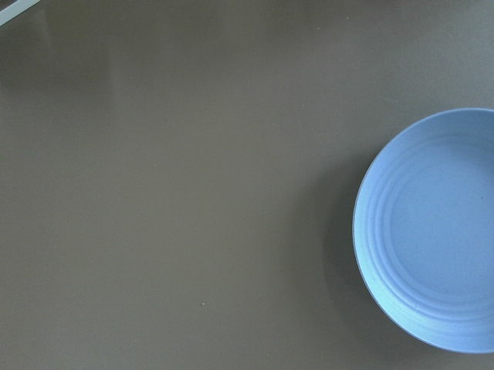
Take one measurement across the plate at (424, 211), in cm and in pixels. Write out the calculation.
Physical span ≈ 20.5 cm
Edge pixels: (423, 119), (423, 340)
Span in the image = 340 - 119 = 221 px
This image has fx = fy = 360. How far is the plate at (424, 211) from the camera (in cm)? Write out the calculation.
Distance from the camera = focal length × physical span / span in the image = 360 × 20.5 / 221 = 33.4 cm
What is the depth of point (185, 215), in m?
0.36
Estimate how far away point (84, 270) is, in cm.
35.5
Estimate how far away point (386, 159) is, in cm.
34.0
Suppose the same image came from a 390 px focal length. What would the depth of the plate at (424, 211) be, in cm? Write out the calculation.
Distance from the camera = focal length × physical span / span in the image = 390 × 20.5 / 221 = 36.2 cm
